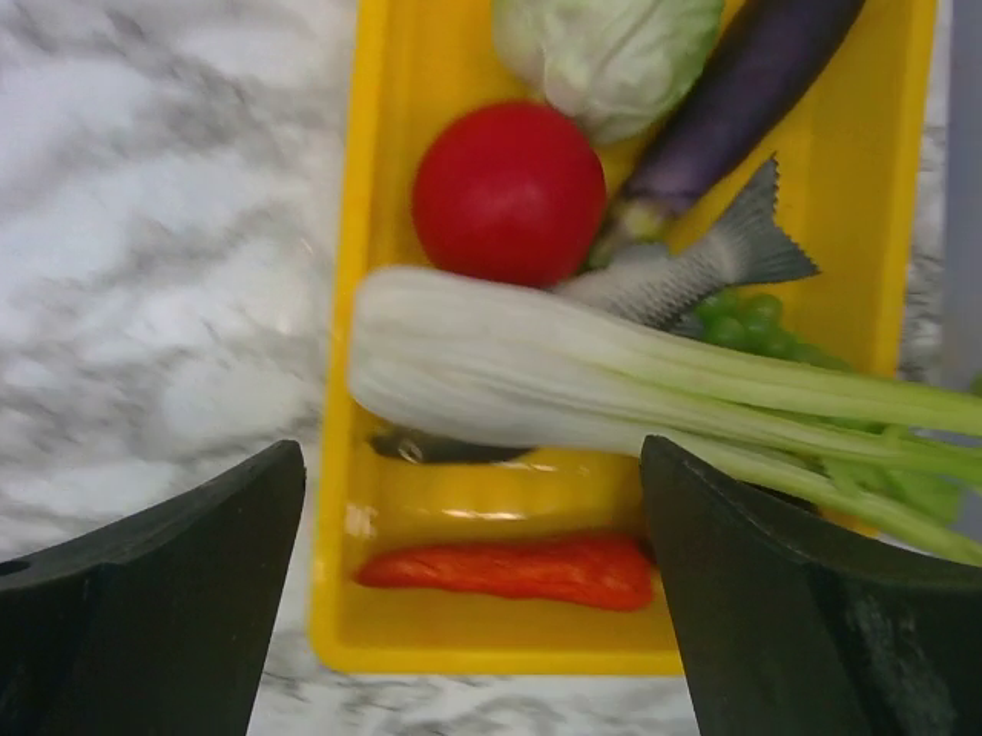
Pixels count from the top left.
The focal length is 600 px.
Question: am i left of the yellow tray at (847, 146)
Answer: Yes.

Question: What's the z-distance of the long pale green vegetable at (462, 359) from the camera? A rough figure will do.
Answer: 8 in.

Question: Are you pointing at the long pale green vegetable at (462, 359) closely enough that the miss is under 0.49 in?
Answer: No.

